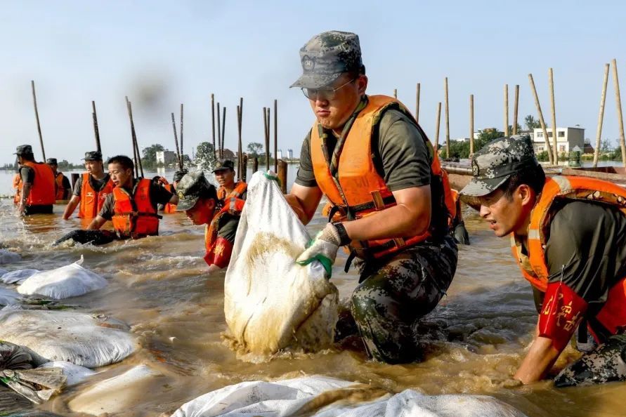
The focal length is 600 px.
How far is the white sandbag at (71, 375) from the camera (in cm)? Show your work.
Edges: (41, 365), (85, 379)
Actual span ≈ 22.9 cm
Span in pixels = sqrt((85 - 41)^2 + (379 - 365)^2) = 46 px
Distance from the camera = focal length * actual span / span in pixels = 600 * 22.9 / 46 = 298.7 cm
